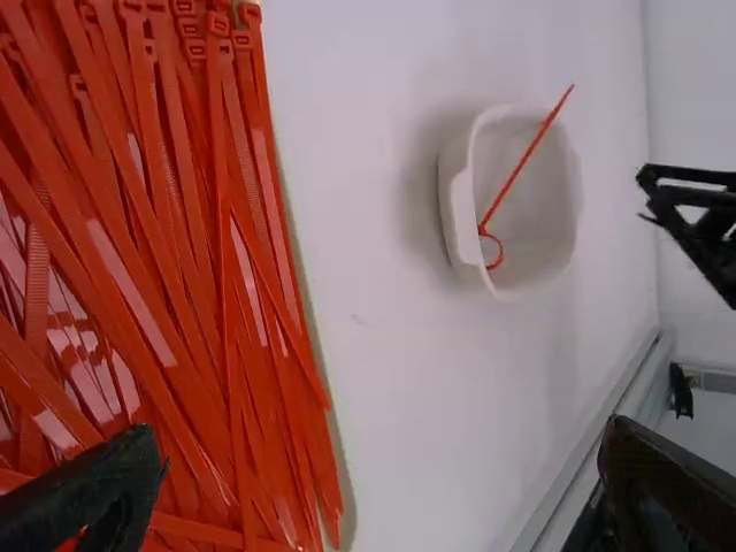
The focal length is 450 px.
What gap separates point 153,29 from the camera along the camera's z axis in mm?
170

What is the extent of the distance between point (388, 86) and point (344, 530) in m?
0.279

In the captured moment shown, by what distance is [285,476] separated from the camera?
0.750ft

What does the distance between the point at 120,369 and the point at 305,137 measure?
147 mm

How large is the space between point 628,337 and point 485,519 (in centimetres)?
49.0

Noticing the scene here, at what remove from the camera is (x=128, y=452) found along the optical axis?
0.083m

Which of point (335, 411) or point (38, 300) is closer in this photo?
point (38, 300)

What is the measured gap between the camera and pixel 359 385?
0.278 metres

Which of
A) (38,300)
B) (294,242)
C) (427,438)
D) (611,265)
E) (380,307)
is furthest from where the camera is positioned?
(611,265)

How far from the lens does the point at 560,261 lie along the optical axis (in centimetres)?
41.2

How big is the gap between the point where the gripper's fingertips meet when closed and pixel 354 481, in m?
0.202

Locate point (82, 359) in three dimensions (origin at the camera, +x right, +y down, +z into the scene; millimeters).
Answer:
(-106, 28, 159)

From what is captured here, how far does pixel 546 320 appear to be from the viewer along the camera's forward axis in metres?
0.490

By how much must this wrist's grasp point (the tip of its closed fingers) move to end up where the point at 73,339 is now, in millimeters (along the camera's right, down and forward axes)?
(-108, -13, 62)

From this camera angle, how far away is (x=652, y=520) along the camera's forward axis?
81mm

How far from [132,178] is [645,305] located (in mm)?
898

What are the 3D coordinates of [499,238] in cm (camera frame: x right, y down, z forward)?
(11.0, -3.8, 40.5)

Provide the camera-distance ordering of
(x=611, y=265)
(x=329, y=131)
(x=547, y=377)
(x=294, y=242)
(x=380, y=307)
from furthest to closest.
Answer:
(x=611, y=265) → (x=547, y=377) → (x=380, y=307) → (x=329, y=131) → (x=294, y=242)

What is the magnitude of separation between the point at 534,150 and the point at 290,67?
0.889 feet

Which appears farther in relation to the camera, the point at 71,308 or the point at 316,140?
the point at 316,140

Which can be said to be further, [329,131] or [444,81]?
[444,81]

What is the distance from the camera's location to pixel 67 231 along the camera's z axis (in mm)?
154

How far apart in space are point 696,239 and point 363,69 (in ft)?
0.903

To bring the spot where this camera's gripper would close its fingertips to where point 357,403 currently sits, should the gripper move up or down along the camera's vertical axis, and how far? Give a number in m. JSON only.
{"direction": "down", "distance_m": 0.041}

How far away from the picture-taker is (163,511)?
181 mm

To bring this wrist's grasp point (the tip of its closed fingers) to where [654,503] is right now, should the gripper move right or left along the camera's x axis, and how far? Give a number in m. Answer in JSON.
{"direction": "right", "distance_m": 0.048}

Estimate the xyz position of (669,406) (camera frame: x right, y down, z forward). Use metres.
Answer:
(0.535, 0.231, 0.814)
